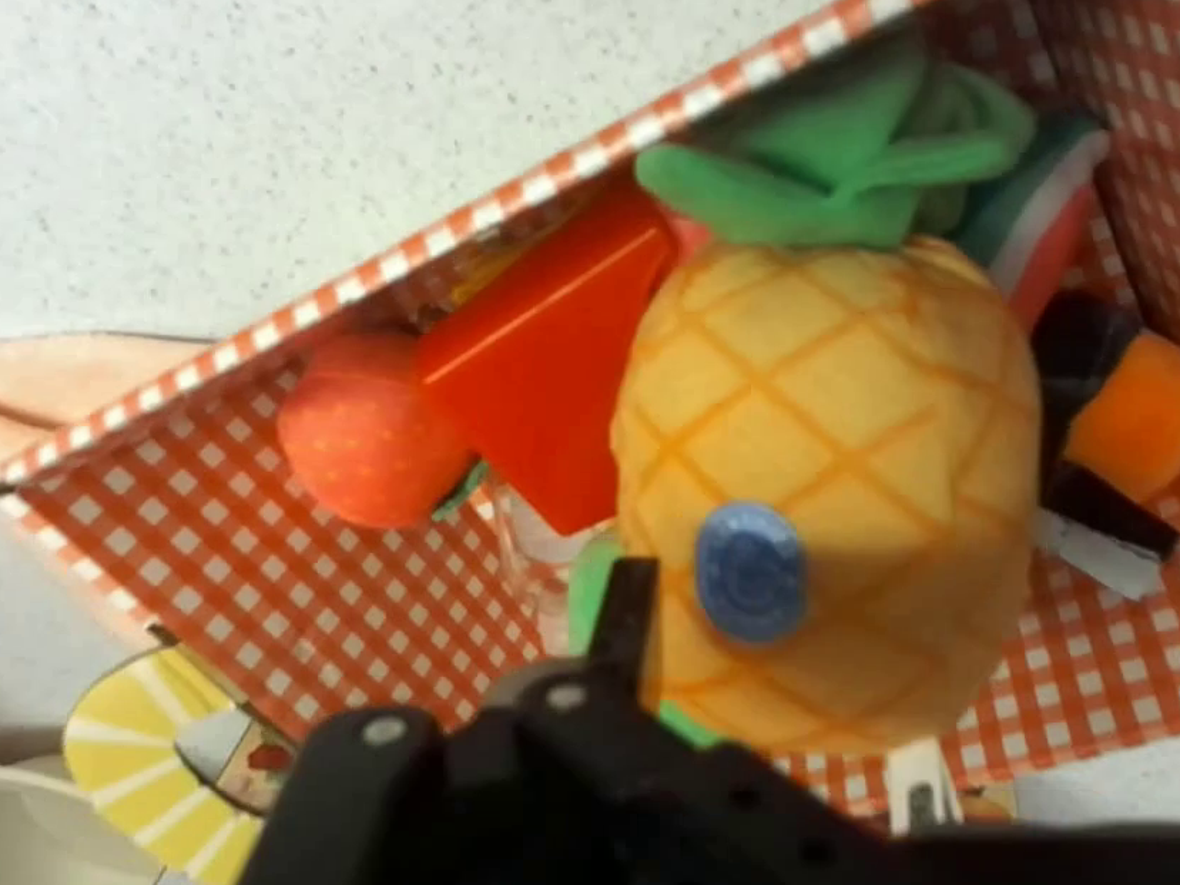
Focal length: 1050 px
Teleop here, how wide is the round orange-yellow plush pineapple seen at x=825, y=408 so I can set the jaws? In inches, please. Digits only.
2.9
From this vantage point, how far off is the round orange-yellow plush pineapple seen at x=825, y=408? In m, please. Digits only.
0.168
